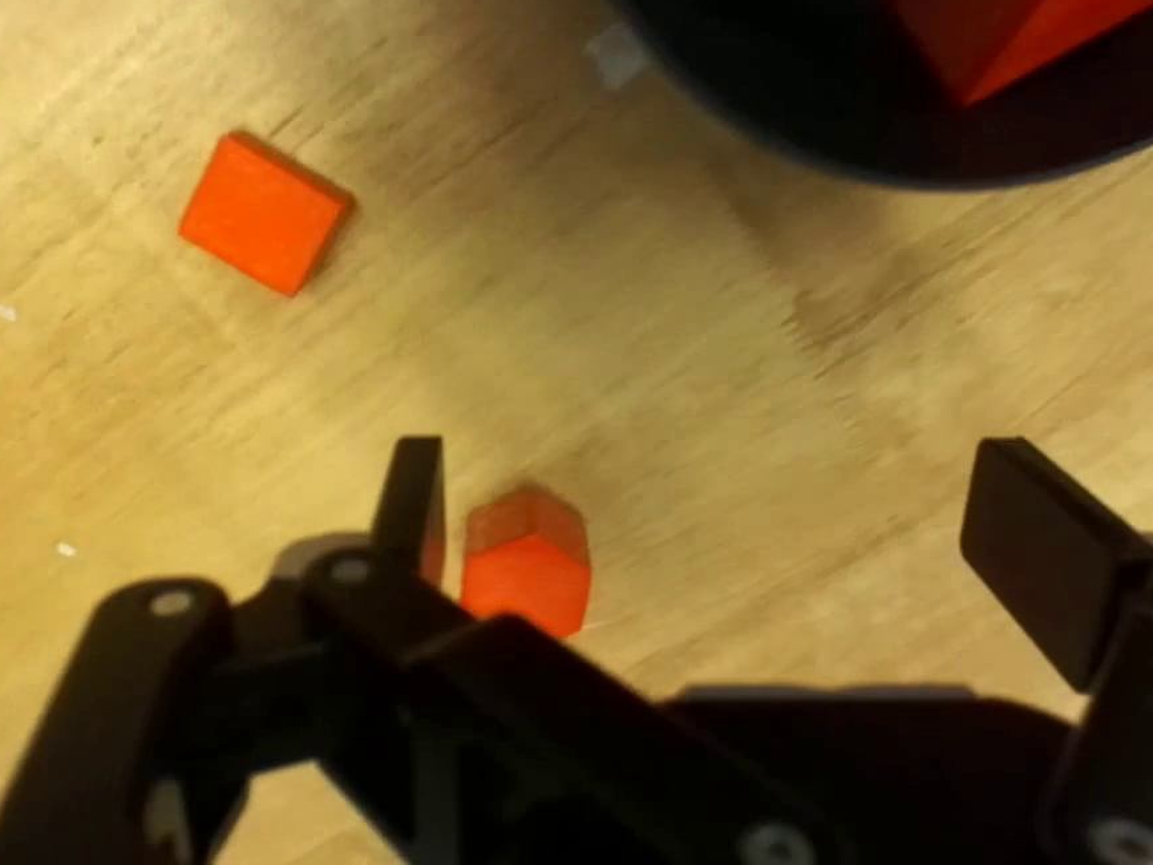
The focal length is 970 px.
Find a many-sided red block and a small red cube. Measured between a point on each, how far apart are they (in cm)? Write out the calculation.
Many-sided red block: at (526, 586), depth ≈ 26.3 cm
Small red cube: at (265, 214), depth ≈ 24.0 cm
Gap across the image ≈ 11.6 cm
Depth gap = 26.3 - 24.0 = 2.3 cm
Straight-line distance = √(gap across the image² + depth gap²) = √(11.6² + 2.3²) = 11.8 cm
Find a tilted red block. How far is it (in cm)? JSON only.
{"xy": [1008, 7], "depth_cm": 20.5}
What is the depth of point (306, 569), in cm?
11.3
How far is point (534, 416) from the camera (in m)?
0.280
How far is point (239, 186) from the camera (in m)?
0.237
